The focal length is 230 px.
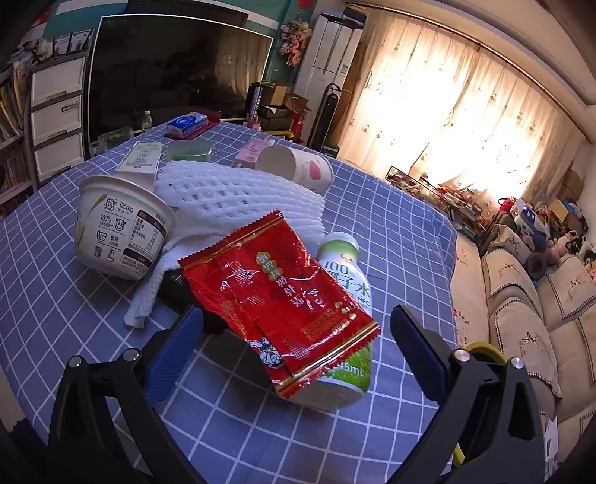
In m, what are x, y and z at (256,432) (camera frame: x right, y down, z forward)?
(-0.024, 0.116, 0.104)

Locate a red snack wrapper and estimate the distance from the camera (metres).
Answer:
(283,302), 0.125 metres

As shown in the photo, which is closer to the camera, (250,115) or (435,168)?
(250,115)

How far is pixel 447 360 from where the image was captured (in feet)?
0.201

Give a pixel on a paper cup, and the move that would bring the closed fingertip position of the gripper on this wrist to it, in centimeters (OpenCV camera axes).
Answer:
(298, 167), offset (0.2, -11.6, 9.9)

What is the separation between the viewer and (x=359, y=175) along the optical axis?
0.402 metres

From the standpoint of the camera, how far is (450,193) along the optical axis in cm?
209.9

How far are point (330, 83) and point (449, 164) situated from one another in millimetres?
1571

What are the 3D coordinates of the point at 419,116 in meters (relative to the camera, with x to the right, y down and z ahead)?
(1.382, -1.426, 2.000)

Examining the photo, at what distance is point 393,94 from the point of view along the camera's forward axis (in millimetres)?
2040

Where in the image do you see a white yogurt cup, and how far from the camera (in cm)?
[119, 230], 11.3 cm

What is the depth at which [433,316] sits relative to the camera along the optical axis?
0.216 meters

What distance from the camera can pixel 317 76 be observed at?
1969 mm

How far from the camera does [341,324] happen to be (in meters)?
0.115

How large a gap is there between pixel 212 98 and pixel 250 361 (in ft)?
12.735

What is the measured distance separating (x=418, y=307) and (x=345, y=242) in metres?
0.117

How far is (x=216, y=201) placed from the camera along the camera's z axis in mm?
169

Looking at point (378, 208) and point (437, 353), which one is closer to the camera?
point (437, 353)

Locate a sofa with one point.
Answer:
(540, 298)

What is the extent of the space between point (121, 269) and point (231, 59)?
3.793 m

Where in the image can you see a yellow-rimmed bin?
(481,348)

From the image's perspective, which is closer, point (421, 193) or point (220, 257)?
point (220, 257)
